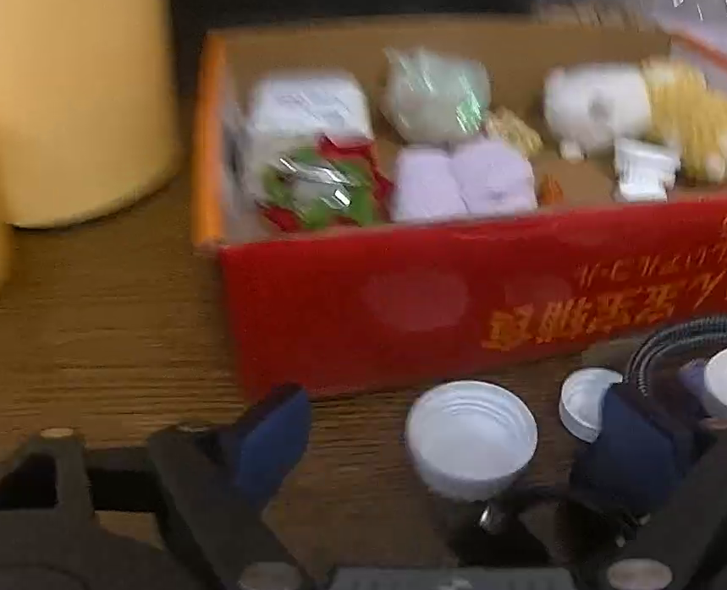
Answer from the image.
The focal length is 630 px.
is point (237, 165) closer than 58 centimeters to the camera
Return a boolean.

True

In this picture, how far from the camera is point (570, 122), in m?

Its depth is about 0.346 meters.

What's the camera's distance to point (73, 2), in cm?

24.7 centimeters or so.

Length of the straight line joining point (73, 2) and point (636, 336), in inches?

Somewhere around 11.3 inches.

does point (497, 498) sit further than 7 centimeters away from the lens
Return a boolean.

True

